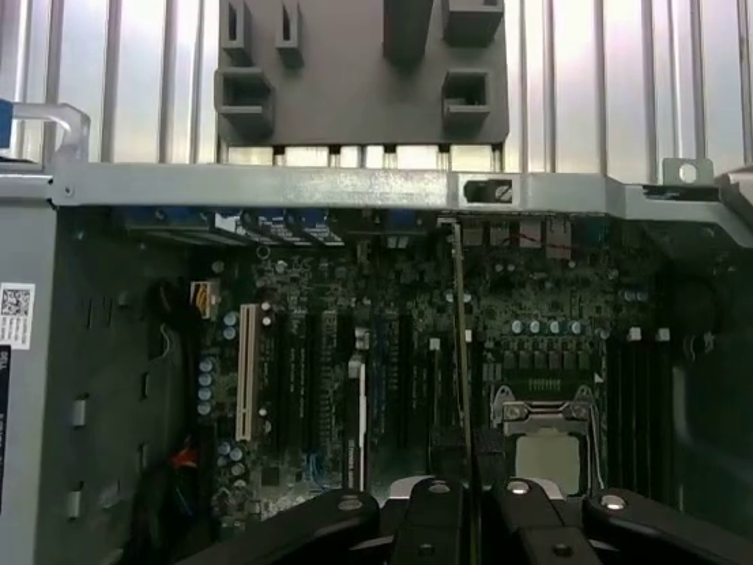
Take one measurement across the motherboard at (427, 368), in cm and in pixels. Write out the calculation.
True size ~ 27.2 cm
Endpoints: (197, 393), (603, 350)
Size in pixels = sqrt((603 - 197)**2 + (393 - 350)**2) = 408 px
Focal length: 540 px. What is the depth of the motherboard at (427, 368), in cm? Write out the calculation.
Distance = focal length * true size / size in pixels = 540 * 27.2 / 408 = 36.0 cm
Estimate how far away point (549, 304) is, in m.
0.375
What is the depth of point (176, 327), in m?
0.325
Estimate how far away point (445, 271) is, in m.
0.370
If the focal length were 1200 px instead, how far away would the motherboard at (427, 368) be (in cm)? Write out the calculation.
Distance = focal length * true size / size in pixels = 1200 * 27.2 / 408 = 80.0 cm
